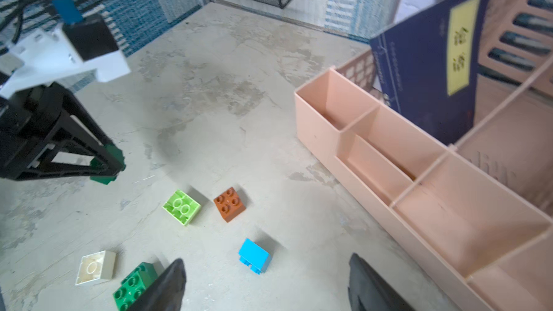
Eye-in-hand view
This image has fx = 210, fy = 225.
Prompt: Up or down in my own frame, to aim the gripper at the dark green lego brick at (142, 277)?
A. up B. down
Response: B

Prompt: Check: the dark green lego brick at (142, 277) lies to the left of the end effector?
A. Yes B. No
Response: A

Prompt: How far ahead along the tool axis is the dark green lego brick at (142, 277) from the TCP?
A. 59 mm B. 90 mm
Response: B

